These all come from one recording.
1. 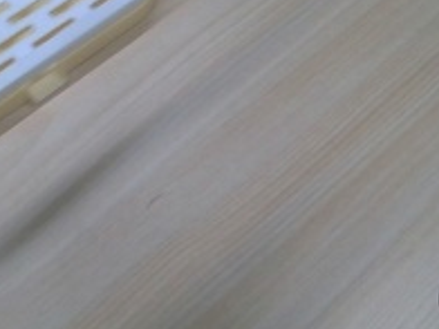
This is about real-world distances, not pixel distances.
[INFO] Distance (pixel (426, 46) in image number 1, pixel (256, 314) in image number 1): 15 cm.
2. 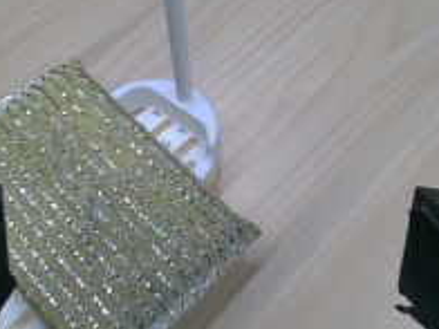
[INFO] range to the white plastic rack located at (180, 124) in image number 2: 25 cm.
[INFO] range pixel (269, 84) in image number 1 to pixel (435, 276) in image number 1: 10 cm.
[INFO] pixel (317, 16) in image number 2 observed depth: 31 cm.
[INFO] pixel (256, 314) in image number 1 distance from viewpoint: 18 cm.
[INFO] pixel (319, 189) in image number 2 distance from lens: 24 cm.
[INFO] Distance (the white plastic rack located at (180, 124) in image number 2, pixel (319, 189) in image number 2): 8 cm.
